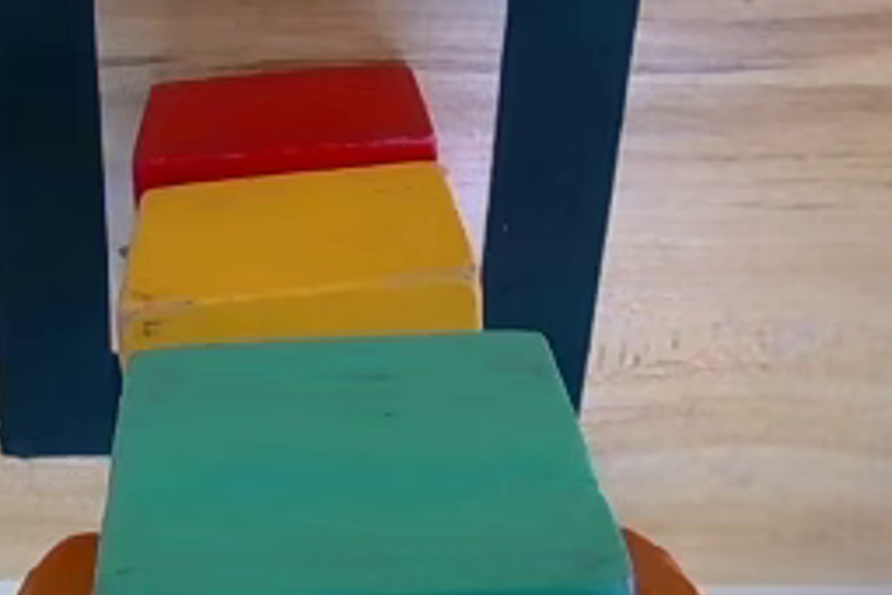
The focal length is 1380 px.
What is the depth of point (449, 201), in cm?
16.3
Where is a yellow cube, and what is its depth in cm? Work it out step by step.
Position in the image: (337, 253)
Endpoints: (128, 272), (466, 244)
Span in pixels = sqrt((466 - 128)^2 + (272 - 244)^2) = 339 px
Physical span: about 3.8 cm
Distance from the camera = focal length * physical span / span in pixels = 1380 * 3.8 / 339 = 15.5 cm
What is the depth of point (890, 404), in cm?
24.1
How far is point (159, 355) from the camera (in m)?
0.132
